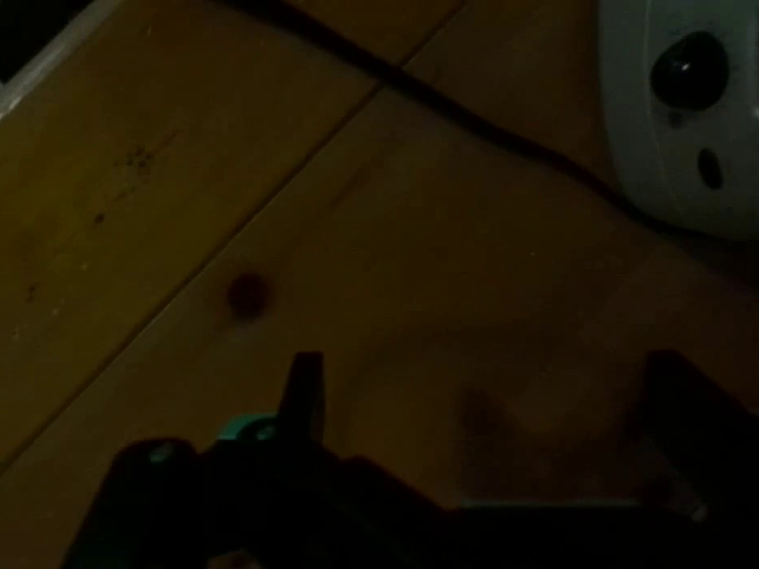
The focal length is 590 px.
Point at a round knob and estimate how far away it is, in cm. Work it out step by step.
Position in the image: (692, 65)
Endpoints: (673, 45), (712, 105)
Span in the image = sqrt((712 - 673)^2 + (105 - 45)^2) = 72 px
Actual span ≈ 2.5 cm
Distance = focal length * actual span / span in the image = 590 * 2.5 / 72 = 20.5 cm
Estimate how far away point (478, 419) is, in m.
0.29
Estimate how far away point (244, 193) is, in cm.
23.2
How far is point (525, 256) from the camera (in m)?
0.28
